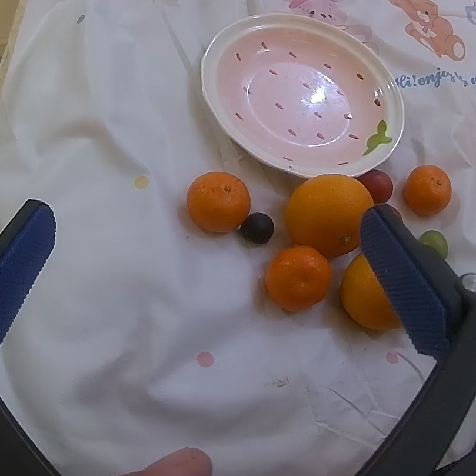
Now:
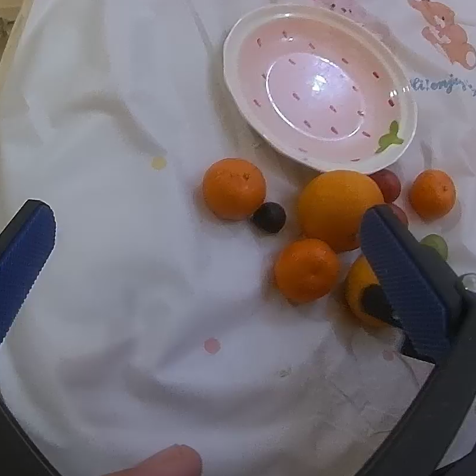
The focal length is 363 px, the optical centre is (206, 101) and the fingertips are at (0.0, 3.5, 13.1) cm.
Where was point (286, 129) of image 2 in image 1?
[270, 139]
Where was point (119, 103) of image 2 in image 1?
[100, 127]
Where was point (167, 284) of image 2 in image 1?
[156, 299]
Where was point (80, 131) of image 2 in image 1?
[64, 157]
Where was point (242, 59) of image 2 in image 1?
[221, 74]
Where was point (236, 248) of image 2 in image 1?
[225, 261]
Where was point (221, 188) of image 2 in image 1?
[203, 202]
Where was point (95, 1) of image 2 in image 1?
[74, 30]
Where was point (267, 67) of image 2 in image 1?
[247, 80]
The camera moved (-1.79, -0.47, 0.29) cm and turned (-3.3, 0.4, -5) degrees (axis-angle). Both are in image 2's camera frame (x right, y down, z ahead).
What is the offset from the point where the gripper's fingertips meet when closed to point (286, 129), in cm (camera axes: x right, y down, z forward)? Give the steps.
In image 1: (270, 139)
Lens distortion: small
Without the rotation = (270, 139) rotated by (3.3, -0.4, 5) degrees = (264, 123)
Parallax in x = 264 − 286 = -22 px
Pixels from centre = 264 − 206 = 58 px
Depth = (focal length × move right − pixels from centre × move ahead) / parallax = (363 × (-1.79) − 58 × 0.29) / (-22) = (-649.77 − 16.82) / (-22) = -666.59 / (-22) = 30.3 cm
Right of the camera = (x − centre x) × depth / focal length = (286 − 206) × 30.3 / 363 = 6.7 cm
Down from the camera = (y − centre y) × depth / focal length = (129 − 101) × 30.3 / 363 = 2.3 cm
Offset = (right, down, depth) − fingertips = (6.7, 2.3, 30.3) − (0.0, 3.5, 13.1) = (6.7, -1.2, 17.2) cm
Between the fingers? no
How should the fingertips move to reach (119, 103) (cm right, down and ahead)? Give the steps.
In image 1: (100, 127)
Lens distortion: too large to triangulate
Estimated depth ≈ 25.7 cm
Right of the camera = (x − centre x) × depth / focal length = (119 − 206) × 25.7 / 363 = -6.2 cm
Down from the camera = (y − centre y) × depth / focal length = (103 − 101) × 25.7 / 363 = 0.1 cm
Offset = (right, down, depth) − fingertips = (-6.2, 0.1, 25.7) − (0.0, 3.5, 13.1) = (-6.2, -3.4, 12.6) cm
Between the fingers? no
